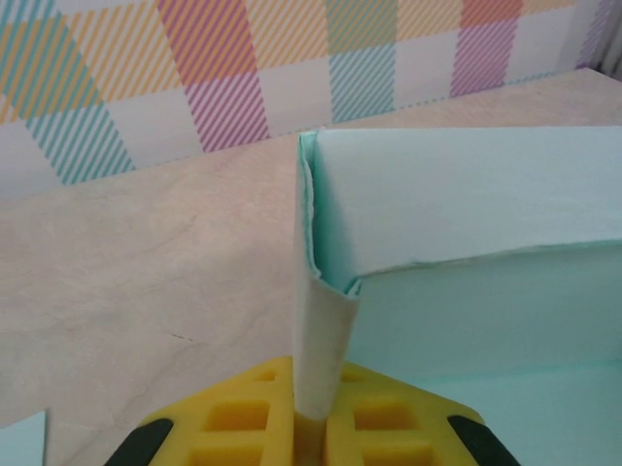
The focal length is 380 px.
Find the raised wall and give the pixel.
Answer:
(466,209)

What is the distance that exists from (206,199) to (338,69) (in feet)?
0.756

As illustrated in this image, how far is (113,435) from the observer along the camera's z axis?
23.7 centimetres

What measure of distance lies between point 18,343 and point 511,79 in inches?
25.91

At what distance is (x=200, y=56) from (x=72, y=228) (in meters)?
0.228

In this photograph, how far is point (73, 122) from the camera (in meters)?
0.423

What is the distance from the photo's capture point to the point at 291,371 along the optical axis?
8.0 cm

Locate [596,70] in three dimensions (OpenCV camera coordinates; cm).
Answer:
(43.8, -24.7, 56.9)

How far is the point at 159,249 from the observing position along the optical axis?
0.356 m

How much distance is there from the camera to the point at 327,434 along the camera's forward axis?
0.199ft

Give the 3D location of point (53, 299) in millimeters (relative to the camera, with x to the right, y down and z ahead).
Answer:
(-215, 56, 323)

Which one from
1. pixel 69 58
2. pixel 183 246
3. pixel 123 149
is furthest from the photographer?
pixel 123 149

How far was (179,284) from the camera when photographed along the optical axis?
0.322 m

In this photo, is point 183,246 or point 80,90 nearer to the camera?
point 183,246

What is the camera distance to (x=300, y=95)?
47.6cm

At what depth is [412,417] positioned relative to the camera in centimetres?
6.5

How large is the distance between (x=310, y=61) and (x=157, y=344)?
35.4 centimetres

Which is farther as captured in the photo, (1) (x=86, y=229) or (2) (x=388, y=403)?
(1) (x=86, y=229)
